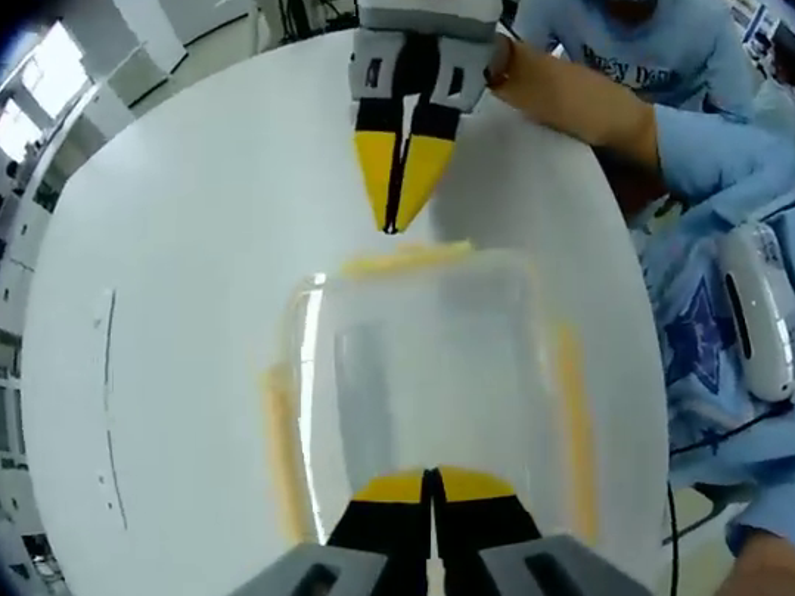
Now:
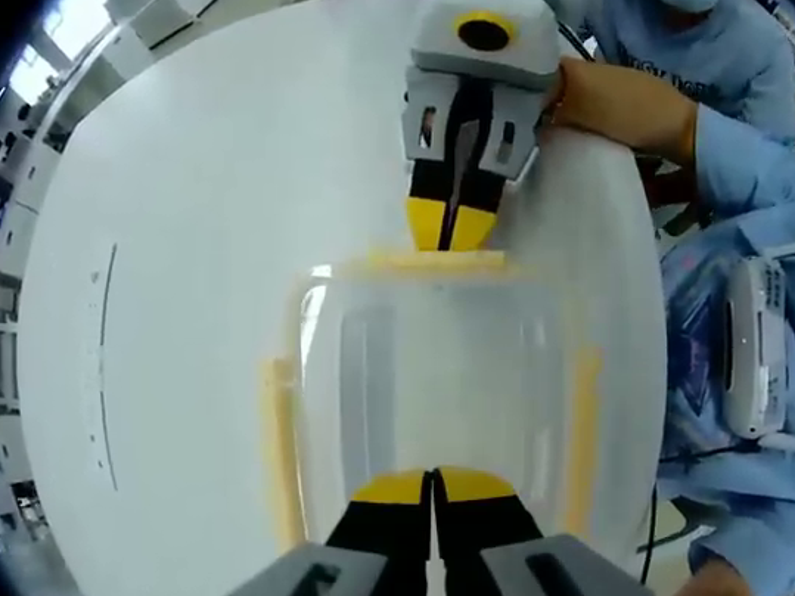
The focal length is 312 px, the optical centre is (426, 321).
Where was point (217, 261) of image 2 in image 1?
[215, 281]
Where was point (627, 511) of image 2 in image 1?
[645, 501]
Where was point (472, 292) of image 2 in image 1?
[459, 290]
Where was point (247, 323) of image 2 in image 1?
[244, 337]
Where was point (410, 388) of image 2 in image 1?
[405, 388]
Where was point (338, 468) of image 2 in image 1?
[337, 475]
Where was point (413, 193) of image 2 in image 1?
moved
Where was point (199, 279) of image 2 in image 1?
[199, 298]
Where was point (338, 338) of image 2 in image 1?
[332, 344]
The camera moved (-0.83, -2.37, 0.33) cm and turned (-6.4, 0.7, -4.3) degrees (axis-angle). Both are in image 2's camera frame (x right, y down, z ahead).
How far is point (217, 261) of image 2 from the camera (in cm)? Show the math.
In image 1: (215, 281)
Lens distortion: too large to triangulate
Depth by eye ≈ 21.2 cm
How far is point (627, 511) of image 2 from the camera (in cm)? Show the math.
In image 1: (645, 501)
Lens distortion: too large to triangulate
Depth by eye ≈ 18.6 cm
